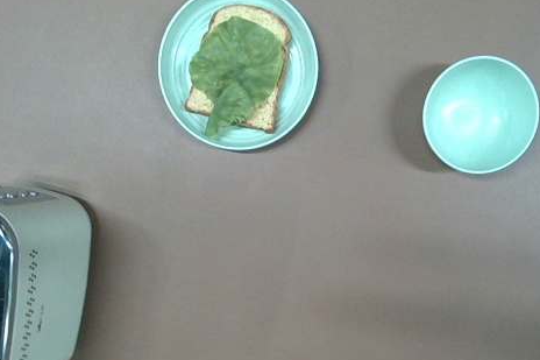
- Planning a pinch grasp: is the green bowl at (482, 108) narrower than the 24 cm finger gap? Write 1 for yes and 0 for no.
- 1
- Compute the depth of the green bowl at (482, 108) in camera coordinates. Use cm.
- 56 cm
